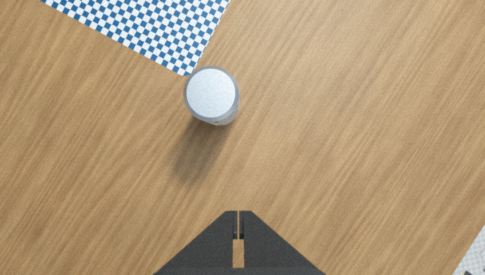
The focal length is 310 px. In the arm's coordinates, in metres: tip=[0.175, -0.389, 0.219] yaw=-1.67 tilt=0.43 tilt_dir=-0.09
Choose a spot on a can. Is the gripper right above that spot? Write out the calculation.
Can: at (212, 95)
Where the gripper would land: (238, 161)
Gap right in the picture ≈ -0.023 m
Gap up in the picture ≈ 0.074 m
Picture right, in the arm's axes = (cos(yaw), sin(yaw)) = (cos(-1.67), sin(-1.67)) = (-0.099, -0.995)
Picture up, in the arm's axes = (-sin(yaw), cos(yaw)) = (0.995, -0.099)
Move = gap right × picture right + gap up × picture up = -0.023 × (-0.099, -0.995) + 0.074 × (0.995, -0.099) = (0.076, 0.016) m
Target = tip + move = (0.175, -0.389) + (0.076, 0.016) = (0.251, -0.373) m
Length of the move = √(0.076² + 0.016²) = 0.078 m
Lined up (within 0.02 m)? 0.078 ≥ 0.02, so no
